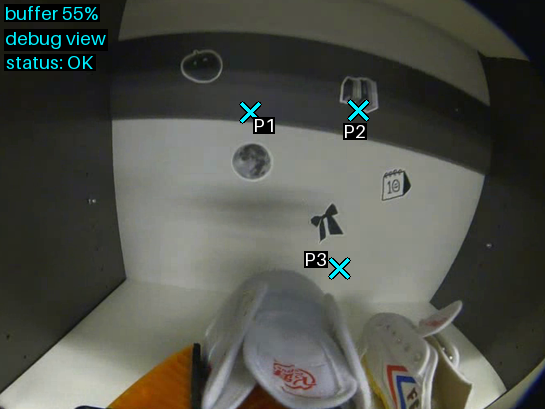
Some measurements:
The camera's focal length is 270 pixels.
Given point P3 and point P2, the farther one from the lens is point P3.
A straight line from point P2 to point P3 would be 0.218 meters long.
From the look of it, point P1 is 0.249 meters from the camera.
